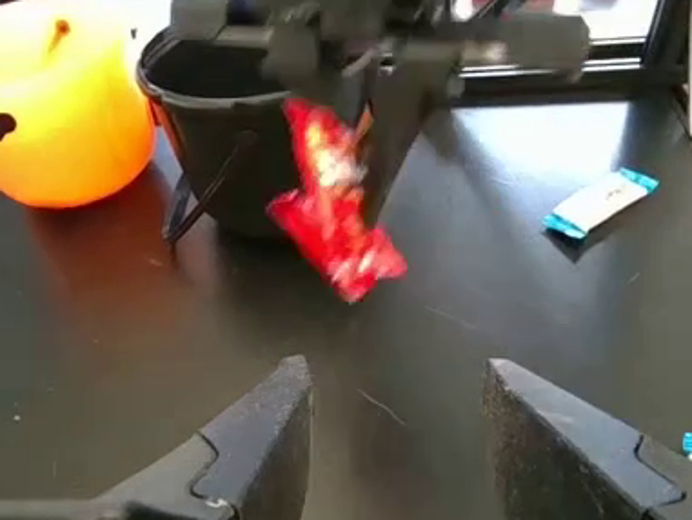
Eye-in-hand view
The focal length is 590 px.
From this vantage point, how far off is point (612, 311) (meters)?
about 0.390 meters
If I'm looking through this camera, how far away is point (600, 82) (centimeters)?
about 58.6 centimeters
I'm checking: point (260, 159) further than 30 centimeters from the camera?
yes
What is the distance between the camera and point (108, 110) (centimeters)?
about 47.2 centimeters
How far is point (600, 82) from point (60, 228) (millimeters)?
about 523 millimeters
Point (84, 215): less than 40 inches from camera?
yes
